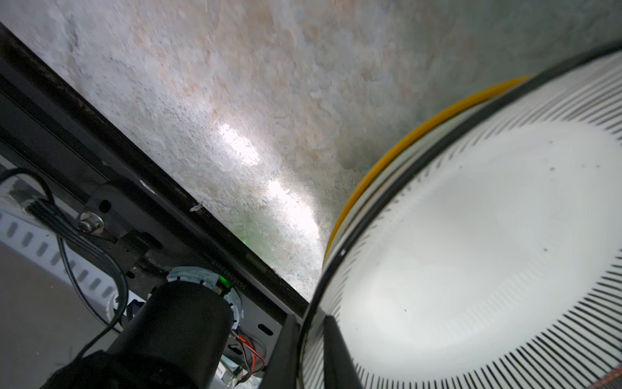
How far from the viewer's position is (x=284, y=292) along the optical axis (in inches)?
7.35

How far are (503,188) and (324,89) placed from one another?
105mm

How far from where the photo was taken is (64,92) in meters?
0.129

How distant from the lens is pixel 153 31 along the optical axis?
114 millimetres

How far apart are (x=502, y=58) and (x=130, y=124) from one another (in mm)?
211

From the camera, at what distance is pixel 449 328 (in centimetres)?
15.1

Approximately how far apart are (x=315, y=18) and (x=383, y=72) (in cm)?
4.3

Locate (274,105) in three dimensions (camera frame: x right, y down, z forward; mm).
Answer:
(-19, -50, 125)

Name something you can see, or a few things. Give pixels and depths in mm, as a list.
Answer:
- black frame rail [134, 158]: 145 mm

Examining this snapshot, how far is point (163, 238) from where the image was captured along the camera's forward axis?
6.01 inches

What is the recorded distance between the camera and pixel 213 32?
0.113 m

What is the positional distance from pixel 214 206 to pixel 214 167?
27 mm

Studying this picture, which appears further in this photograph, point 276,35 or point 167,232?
point 167,232

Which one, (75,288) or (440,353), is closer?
(440,353)

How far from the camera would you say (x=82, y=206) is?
155 millimetres

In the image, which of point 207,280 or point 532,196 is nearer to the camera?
point 532,196

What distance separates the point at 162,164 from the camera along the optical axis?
142 millimetres

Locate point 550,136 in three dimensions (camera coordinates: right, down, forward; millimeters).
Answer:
(105, -25, 94)
